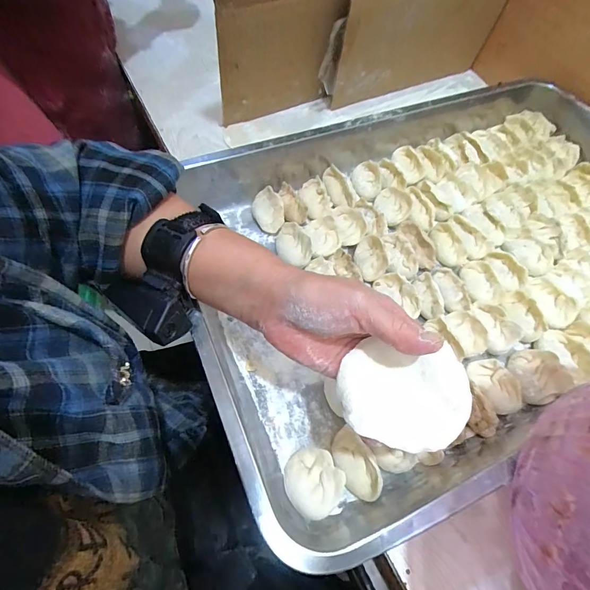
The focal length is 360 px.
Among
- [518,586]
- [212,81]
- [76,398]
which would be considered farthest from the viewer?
[212,81]

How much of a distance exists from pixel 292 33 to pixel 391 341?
50.9cm

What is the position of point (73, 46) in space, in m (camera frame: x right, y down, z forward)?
(-0.339, -0.379, 0.548)

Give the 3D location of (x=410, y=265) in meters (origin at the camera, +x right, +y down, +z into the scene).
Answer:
(0.131, -0.034, 0.403)

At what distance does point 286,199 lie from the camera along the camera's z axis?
43.8cm

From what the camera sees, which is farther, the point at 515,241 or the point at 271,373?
the point at 515,241

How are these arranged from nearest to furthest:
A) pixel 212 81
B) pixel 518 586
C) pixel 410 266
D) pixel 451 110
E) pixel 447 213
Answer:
pixel 518 586, pixel 410 266, pixel 447 213, pixel 451 110, pixel 212 81

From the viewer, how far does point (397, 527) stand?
0.237m

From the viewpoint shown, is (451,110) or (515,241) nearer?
(515,241)

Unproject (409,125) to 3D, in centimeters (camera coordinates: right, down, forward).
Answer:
(16.4, -24.2, 51.0)

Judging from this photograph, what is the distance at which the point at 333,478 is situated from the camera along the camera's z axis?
0.281 meters

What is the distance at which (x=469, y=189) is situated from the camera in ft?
1.521

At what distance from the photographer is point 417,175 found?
0.481 m

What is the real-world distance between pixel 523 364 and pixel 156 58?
2.489 feet

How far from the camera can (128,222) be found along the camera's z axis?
0.268 meters

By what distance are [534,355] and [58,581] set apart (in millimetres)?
405

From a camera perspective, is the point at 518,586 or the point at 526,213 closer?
the point at 518,586

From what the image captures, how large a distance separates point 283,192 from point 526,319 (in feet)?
1.014

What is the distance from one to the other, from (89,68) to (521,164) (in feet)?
2.248

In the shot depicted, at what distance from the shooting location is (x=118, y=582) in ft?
0.598

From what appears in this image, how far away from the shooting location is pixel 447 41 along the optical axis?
1.835ft

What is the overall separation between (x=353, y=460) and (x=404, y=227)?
0.884 feet

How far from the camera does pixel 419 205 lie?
447mm
